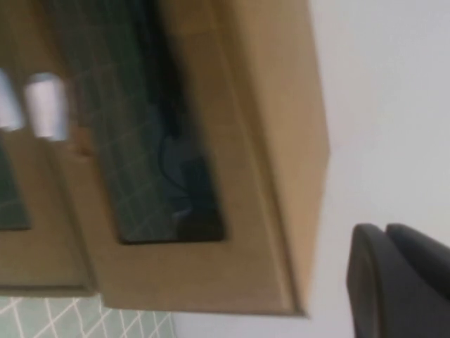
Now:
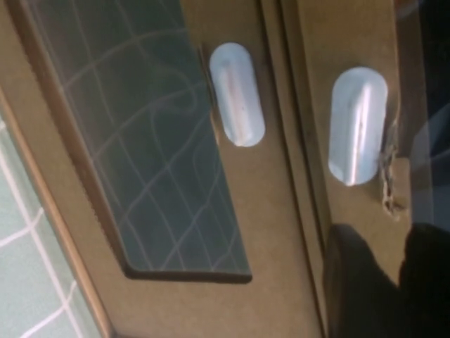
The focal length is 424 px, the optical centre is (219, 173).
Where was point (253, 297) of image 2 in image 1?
[36, 243]
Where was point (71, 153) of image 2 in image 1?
out of view
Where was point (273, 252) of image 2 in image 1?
[42, 205]
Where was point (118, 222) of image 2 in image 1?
out of view
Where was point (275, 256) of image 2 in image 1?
[44, 208]
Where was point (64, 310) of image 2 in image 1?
out of view
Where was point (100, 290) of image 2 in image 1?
out of view
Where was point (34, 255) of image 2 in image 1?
out of view
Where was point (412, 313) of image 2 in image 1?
on the gripper
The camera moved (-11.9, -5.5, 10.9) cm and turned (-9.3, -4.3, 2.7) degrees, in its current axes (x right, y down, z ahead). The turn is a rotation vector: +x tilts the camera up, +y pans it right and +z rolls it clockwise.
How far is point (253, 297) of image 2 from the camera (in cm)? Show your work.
Same point in image 1: (36, 243)
Lens distortion: small
Without the rotation = (36, 243) rotated by (9.3, 4.3, -2.7) degrees = (77, 180)
Parallax in x = 77 - 253 = -176 px
Pixels from centre = 77 - 219 = -142 px
Depth = (focal length * move right - pixels from centre * move ahead) / parallax = (424 * (-11.9) - (-142) * 10.9) / (-176) = (-5045.6 - (-1547.8)) / (-176) = -3497.8 / (-176) = 19.9 cm
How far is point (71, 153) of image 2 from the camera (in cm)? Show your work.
Same point in image 1: out of view, so can't triangulate
Estimated depth: about 21.7 cm
